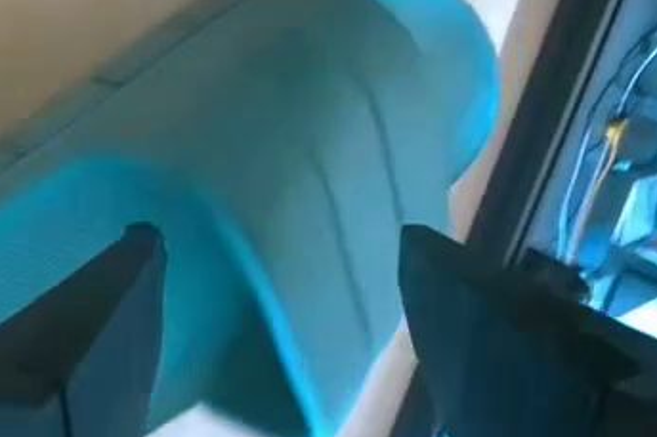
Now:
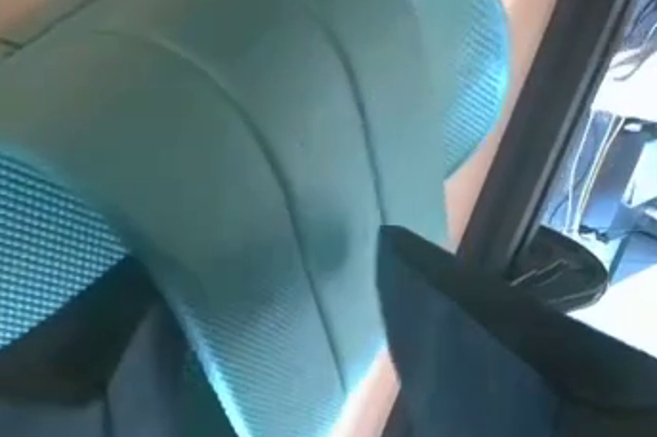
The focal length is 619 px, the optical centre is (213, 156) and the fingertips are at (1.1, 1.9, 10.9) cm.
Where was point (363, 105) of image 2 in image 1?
[386, 138]
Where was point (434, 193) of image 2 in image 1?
[441, 200]
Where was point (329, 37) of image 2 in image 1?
[359, 85]
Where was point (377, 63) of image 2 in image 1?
[396, 104]
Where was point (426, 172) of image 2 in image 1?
[435, 184]
